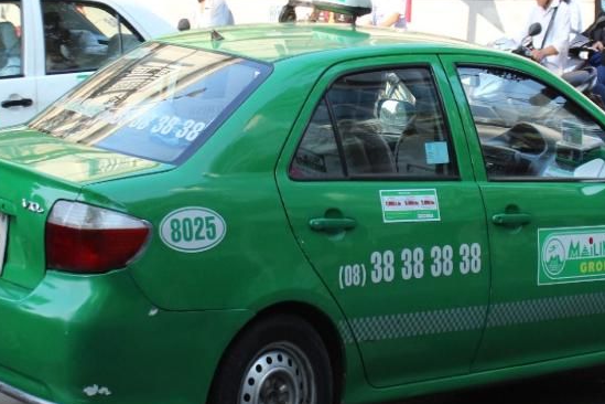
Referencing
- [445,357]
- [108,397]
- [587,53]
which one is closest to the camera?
[108,397]

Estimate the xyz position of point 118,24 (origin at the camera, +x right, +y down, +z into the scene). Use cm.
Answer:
(-130, -125, 1018)

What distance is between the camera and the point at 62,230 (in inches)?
192

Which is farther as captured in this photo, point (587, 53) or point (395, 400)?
point (587, 53)

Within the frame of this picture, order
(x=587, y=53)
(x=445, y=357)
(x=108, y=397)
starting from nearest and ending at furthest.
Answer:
(x=108, y=397) < (x=445, y=357) < (x=587, y=53)

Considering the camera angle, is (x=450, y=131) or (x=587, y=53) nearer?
(x=450, y=131)

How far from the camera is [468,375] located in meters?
5.86

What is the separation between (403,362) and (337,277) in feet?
1.75

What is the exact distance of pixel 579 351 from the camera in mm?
6209

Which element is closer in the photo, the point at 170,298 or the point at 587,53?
the point at 170,298

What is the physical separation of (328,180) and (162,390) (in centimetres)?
102

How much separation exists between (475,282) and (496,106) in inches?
30.7

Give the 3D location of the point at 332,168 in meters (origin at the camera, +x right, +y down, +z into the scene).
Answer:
(0.11, -0.13, 5.42)

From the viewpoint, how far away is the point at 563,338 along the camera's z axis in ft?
20.0

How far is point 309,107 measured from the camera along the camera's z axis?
539 cm

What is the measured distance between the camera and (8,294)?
507cm

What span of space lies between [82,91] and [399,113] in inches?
55.4

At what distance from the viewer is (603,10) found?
1389 centimetres

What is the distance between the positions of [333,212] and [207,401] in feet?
2.73

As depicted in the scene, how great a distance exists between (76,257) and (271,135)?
87 centimetres

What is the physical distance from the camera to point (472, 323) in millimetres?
5758

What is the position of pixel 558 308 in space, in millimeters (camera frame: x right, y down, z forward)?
(1079, 449, 6032)

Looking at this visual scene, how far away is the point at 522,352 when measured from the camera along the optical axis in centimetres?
600
